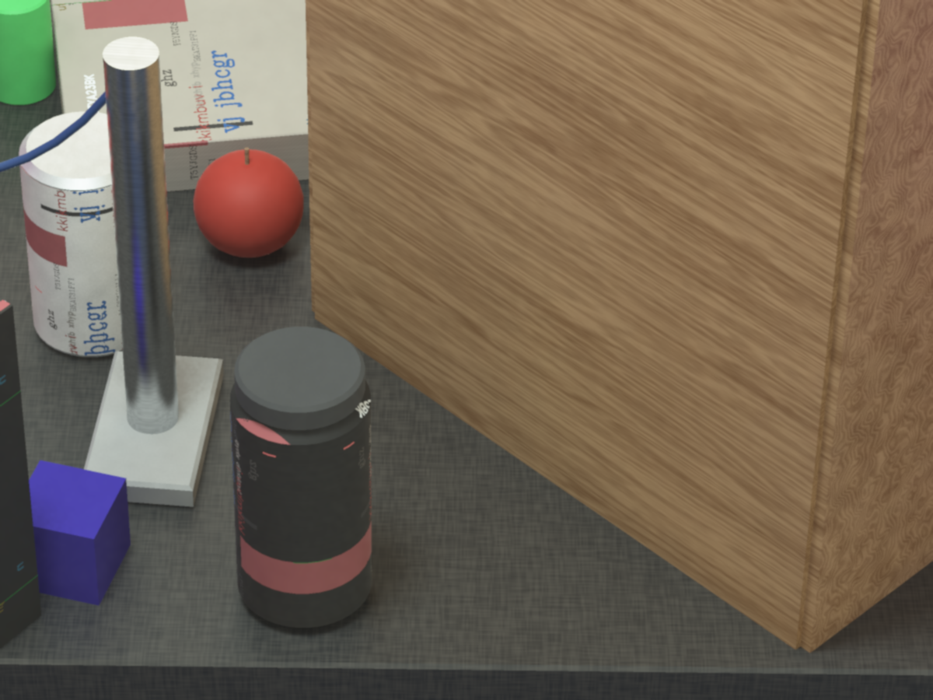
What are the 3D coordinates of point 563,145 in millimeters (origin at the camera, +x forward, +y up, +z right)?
(1711, 98, 46)

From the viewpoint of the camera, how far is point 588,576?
1.80 metres

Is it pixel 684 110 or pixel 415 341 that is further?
pixel 415 341

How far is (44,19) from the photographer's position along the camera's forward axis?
81.31 inches

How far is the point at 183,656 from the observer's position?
1756 mm

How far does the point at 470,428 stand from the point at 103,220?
22.2cm

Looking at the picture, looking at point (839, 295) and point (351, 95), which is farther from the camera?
point (351, 95)

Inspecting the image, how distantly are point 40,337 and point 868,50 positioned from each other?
1.911 ft

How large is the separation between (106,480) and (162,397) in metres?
0.07

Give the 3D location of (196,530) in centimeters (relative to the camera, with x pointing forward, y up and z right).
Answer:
(182.4, -9.2, -13.8)

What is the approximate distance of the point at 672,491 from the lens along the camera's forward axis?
177.8 cm

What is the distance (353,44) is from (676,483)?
0.901 feet

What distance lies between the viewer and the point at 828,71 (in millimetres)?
1546

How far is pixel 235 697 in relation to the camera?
176.7 cm

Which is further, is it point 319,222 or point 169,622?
point 319,222

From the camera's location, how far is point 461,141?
1772 millimetres

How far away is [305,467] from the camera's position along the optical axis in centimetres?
169.3
